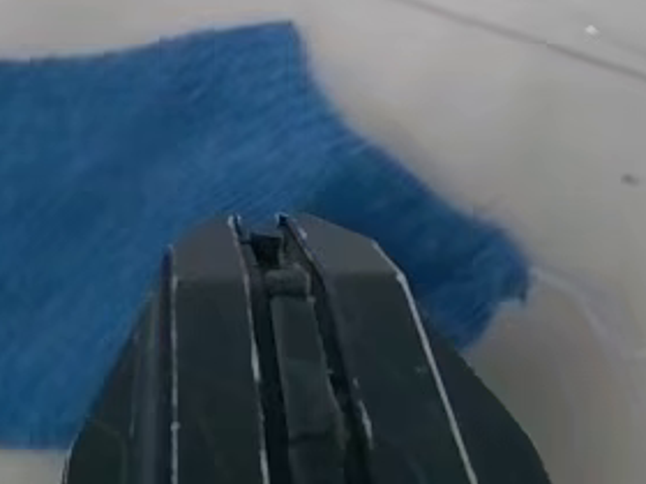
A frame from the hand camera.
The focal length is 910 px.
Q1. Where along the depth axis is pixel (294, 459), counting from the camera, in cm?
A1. 6.4

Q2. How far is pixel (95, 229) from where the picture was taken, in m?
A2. 0.136

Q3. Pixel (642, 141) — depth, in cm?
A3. 15.9

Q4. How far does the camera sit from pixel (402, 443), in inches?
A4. 2.6

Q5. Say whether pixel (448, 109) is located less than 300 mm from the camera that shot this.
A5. yes

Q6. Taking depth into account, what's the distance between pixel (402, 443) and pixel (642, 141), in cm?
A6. 10.9

